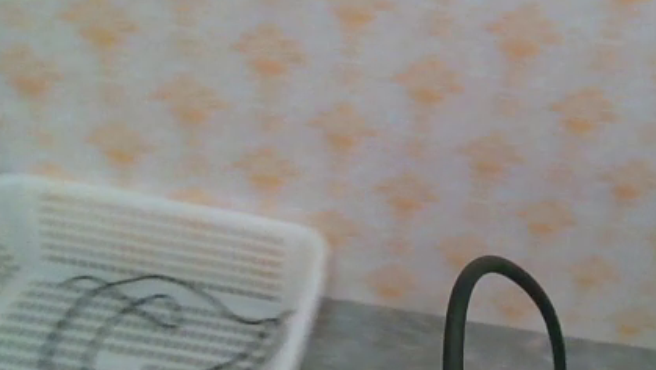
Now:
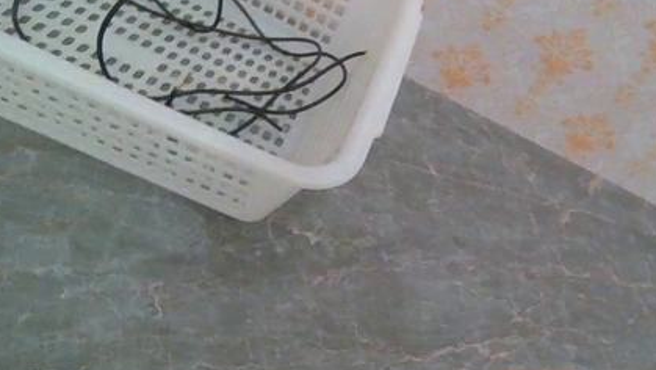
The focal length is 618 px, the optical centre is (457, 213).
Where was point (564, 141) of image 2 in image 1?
[498, 314]
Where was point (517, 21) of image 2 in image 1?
[415, 241]
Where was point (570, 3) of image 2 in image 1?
[448, 219]
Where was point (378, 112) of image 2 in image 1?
out of view
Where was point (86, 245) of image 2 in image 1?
out of view
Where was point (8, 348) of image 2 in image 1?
out of view
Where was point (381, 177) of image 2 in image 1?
out of view
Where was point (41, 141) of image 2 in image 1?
out of view
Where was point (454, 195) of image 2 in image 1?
out of view
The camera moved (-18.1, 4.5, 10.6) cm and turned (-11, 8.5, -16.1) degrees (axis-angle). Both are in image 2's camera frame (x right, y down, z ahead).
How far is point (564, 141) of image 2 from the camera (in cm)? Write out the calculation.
In image 1: (498, 314)
Lens distortion: small
With the camera's turn undone = (498, 314) rotated by (11, -8.5, 16.1) degrees = (394, 190)
Disparity in x = 394 − 564 = -170 px
Pixels from centre = 394 − 457 = -63 px
Depth = (focal length × move right − pixels from centre × move ahead) ÷ disparity = (618 × (-18.1) − (-63) × 10.6) ÷ (-170) = (-11185.8 − (-667.8)) ÷ (-170) = -10518 ÷ (-170) = 61.9 cm
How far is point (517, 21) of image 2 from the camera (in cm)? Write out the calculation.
In image 1: (415, 241)
Lens distortion: small
With the camera's turn undone = (415, 241) rotated by (11, -8.5, 16.1) degrees = (332, 96)
Disparity in x = 332 − 517 = -185 px
Pixels from centre = 332 − 457 = -125 px
Depth = (focal length × move right − pixels from centre × move ahead) ÷ disparity = (618 × (-18.1) − (-125) × 10.6) ÷ (-185) = (-11185.8 − (-1325)) ÷ (-185) = -9860.8 ÷ (-185) = 53.3 cm
